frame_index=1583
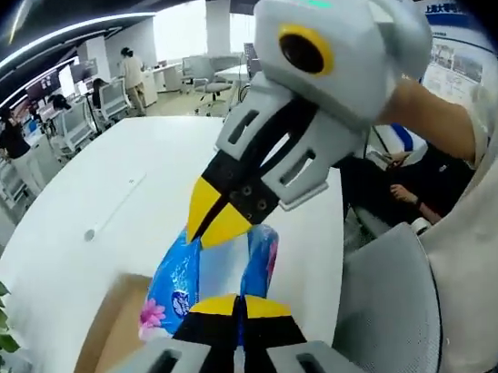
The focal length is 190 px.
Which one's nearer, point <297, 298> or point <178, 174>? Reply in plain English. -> Between point <178, 174> and point <297, 298>, the nearer to the camera turns out to be point <297, 298>.
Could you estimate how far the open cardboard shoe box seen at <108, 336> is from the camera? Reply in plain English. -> The camera is separated from the open cardboard shoe box seen at <108, 336> by 0.187 m.
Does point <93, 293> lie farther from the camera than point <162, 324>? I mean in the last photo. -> Yes.
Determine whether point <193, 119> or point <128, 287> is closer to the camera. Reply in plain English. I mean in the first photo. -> Of point <193, 119> and point <128, 287>, the camera is closer to point <128, 287>.
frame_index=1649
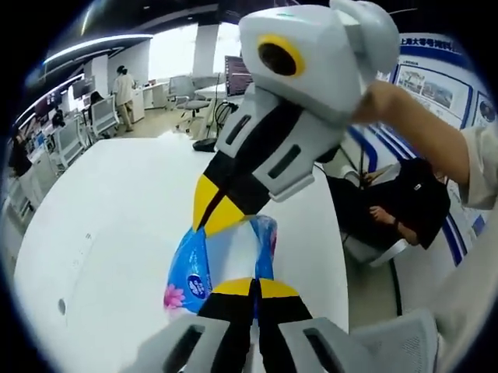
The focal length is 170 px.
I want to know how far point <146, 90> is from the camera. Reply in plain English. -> The estimated depth of point <146, 90> from the camera is 2.488 m.
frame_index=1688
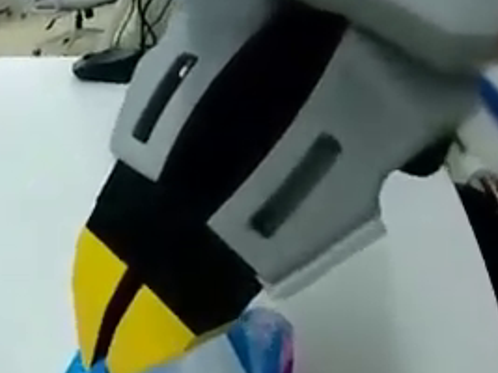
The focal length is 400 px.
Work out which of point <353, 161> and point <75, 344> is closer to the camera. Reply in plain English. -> In the comparison between point <353, 161> and point <75, 344>, the closer to the camera is point <353, 161>.
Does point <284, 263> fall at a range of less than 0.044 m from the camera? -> No.
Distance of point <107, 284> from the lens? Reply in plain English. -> Seen from the camera, point <107, 284> lies at a depth of 0.100 m.
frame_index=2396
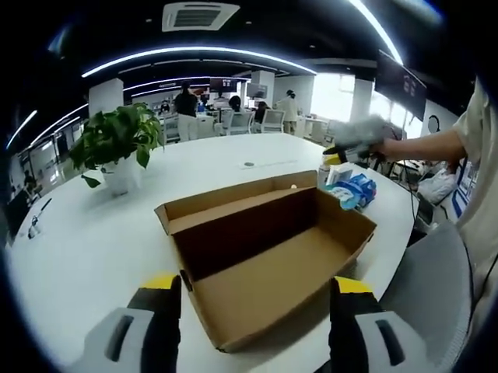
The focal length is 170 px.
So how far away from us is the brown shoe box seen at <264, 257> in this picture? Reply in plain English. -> The brown shoe box seen at <264, 257> has a depth from the camera of 0.279 m.
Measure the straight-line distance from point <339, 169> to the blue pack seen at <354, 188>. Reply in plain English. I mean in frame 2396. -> As the crow flies, point <339, 169> to the blue pack seen at <354, 188> is 0.102 m.
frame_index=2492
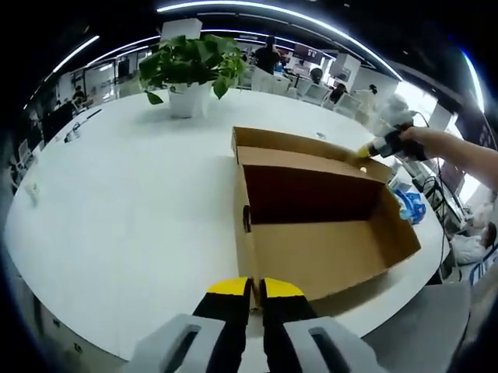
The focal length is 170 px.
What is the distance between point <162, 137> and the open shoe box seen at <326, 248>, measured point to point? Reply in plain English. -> The real-world distance between point <162, 137> and the open shoe box seen at <326, 248> is approximately 0.453 m.
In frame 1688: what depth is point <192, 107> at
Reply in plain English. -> From the lens, point <192, 107> is about 0.094 m away.
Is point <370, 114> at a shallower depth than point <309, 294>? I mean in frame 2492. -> No.
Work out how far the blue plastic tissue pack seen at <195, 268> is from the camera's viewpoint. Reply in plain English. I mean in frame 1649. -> The blue plastic tissue pack seen at <195, 268> lies at roughly 0.115 m from the camera.
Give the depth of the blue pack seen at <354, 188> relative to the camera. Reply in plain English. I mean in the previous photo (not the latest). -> Seen from the camera, the blue pack seen at <354, 188> lies at a depth of 0.435 m.
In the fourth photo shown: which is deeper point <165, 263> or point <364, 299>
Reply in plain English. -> Measured from the camera, the farther of point <165, 263> and point <364, 299> is point <165, 263>.
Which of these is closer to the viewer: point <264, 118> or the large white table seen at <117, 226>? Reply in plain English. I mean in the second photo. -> Of point <264, 118> and the large white table seen at <117, 226>, the camera is closer to point <264, 118>.
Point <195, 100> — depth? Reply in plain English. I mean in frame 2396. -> The distance between the lens and point <195, 100> is 2.190 m.
